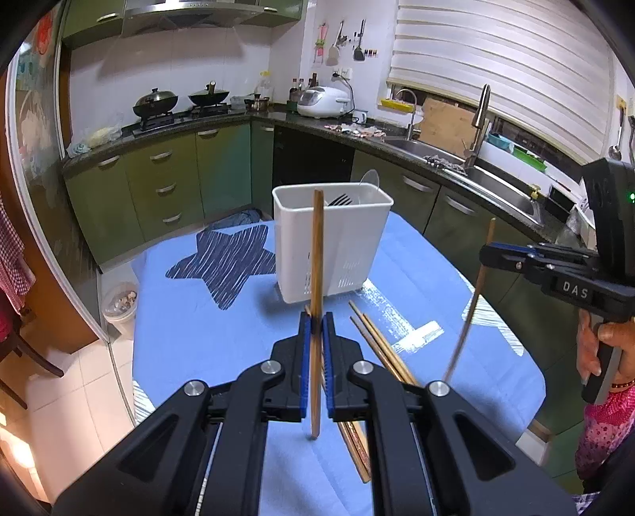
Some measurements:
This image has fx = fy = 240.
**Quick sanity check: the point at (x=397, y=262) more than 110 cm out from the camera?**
No

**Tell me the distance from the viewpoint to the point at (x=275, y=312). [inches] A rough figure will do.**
About 13 in

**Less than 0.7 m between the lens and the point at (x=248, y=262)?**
Yes

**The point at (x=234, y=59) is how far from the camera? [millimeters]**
About 1451 mm

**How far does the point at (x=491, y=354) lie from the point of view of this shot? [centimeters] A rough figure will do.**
About 30 cm

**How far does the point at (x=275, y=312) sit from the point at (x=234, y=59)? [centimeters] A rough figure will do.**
About 217 cm

